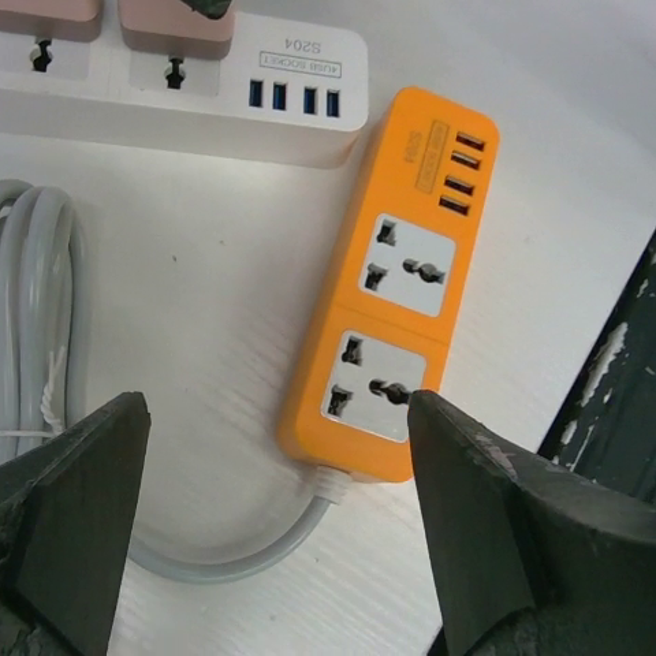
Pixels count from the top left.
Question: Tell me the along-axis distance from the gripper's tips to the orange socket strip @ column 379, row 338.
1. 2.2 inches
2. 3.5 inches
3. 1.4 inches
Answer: 1

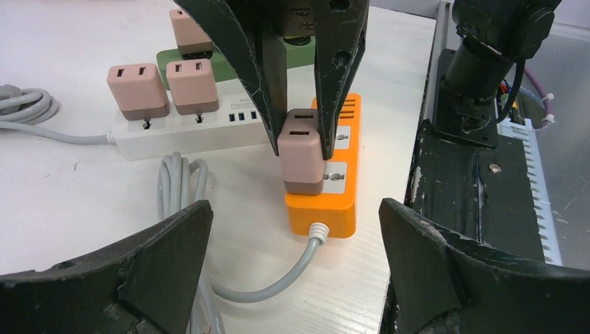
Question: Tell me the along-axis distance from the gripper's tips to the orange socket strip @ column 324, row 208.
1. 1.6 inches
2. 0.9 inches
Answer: 2

